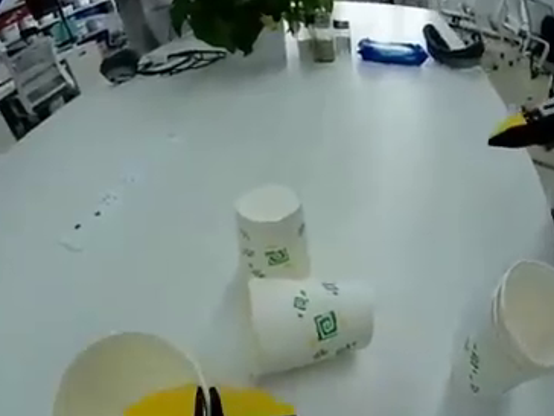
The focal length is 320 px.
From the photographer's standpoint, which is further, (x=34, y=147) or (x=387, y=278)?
(x=34, y=147)

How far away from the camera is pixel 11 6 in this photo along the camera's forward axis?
123.22 inches

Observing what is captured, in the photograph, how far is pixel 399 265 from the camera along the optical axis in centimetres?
29.2

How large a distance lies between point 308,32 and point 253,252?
0.67m

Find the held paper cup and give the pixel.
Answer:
(116, 390)

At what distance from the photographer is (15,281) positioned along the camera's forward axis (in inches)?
12.28

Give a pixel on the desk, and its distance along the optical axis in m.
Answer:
[166,174], 0.440 m

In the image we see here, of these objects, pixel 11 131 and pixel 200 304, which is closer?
pixel 200 304

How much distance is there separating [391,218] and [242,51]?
550mm

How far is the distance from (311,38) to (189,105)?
1.170 feet

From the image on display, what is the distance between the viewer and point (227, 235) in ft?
1.11

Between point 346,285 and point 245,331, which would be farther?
point 245,331

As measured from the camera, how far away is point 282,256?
0.25 m

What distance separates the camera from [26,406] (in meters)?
0.19

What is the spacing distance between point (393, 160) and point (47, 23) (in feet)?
18.22

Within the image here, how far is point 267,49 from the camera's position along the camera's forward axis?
73.9 centimetres

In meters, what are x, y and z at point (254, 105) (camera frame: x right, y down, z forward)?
(-0.035, -0.189, 0.577)

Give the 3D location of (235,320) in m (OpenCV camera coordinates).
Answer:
(-0.034, 0.097, 0.264)

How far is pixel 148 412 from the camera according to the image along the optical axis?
0.07 metres
